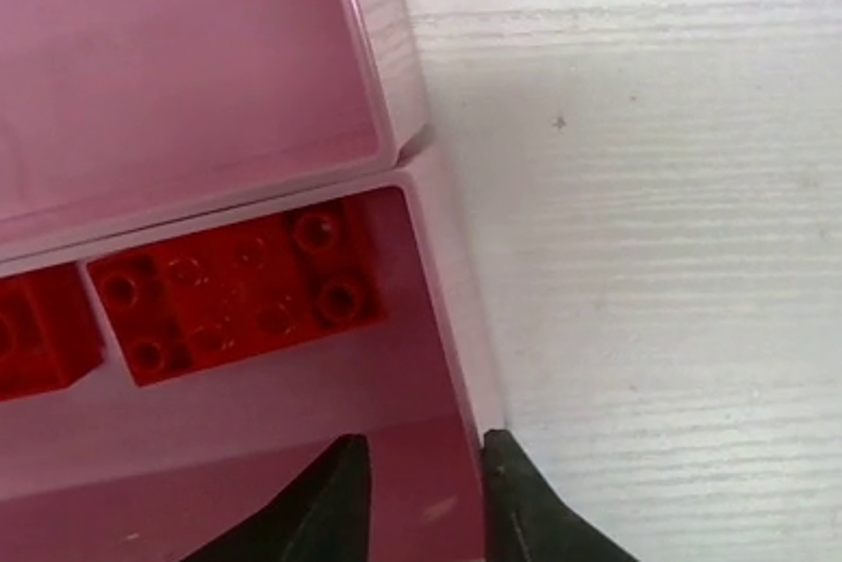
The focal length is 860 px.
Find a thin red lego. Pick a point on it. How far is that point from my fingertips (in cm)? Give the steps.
Where the fingertips would meet: at (425, 451), depth ≈ 14.9 cm
Thin red lego: at (207, 300), depth ≈ 19.3 cm
Ahead = object depth − fingertip depth = 19.3 − 14.9 = 4.4 cm
Right of the fingertips ≈ -5.1 cm
Down from the fingertips ≈ -2.8 cm
Distance = √(ahead² + right² + down²) = √(4.4² + (-5.1)² + (-2.8)²) = 7.3 cm
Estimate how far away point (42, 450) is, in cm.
23.3
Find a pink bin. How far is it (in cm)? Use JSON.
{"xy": [68, 40], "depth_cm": 19.8}
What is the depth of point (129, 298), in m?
0.194
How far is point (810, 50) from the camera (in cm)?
19.4
